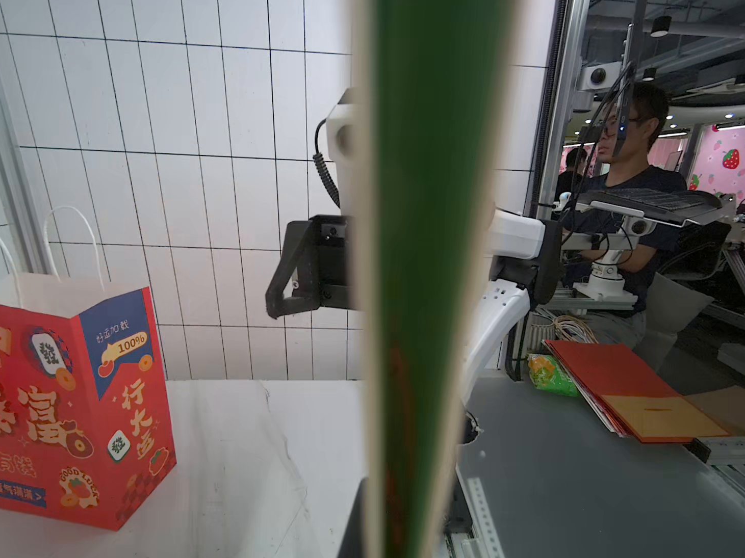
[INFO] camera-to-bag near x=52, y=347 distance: 14.1 in
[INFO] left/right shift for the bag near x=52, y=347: left by 13.1 in
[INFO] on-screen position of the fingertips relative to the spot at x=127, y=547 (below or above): above
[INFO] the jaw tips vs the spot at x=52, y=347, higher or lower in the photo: lower
